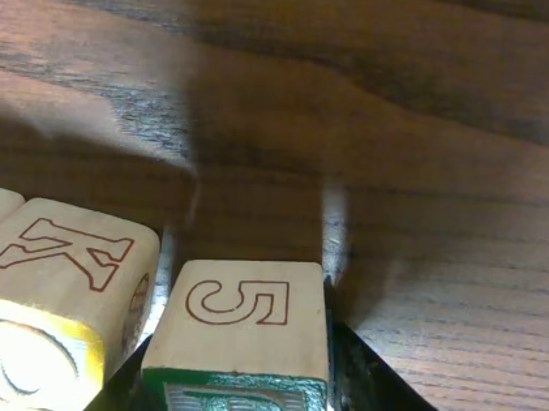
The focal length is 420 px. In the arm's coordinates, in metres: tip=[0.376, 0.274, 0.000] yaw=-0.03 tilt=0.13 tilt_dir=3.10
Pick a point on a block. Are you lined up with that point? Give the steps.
Block: pixel (235, 368)
Where the gripper would land: (239, 338)
Gap right in the picture ≈ 0.003 m
Gap up in the picture ≈ 0.019 m, after correcting for the viewing angle (in raw pixels, the point is below the landing spot)
Picture right, in the arm's axes = (cos(yaw), sin(yaw)) = (cos(-0.03), sin(-0.03)) = (1.000, -0.030)
Picture up, in the arm's axes = (-sin(yaw), cos(yaw)) = (0.030, 1.000)
Move = gap right * picture right + gap up * picture up = 0.003 * (1.000, -0.030) + 0.019 * (0.030, 1.000) = (0.004, 0.019) m
Target = tip + move = (0.376, 0.274) + (0.004, 0.019) = (0.380, 0.293) m
Distance to move = sqrt(0.004^2 + 0.019^2) = 0.019 m
Lined up (within 0.02 m)? 0.019 < 0.02, so yes
